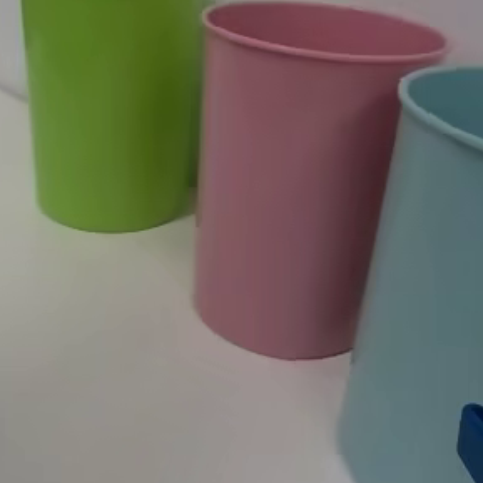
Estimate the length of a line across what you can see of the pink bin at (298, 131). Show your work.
True size ≈ 26.4 cm
Edge pixels: (314, 356), (326, 5)
Apparent size = √((326 − 314)² + (356 − 5)²) = 351 px
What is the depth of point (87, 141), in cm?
57.0
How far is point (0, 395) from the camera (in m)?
0.422
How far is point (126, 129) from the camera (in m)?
0.567
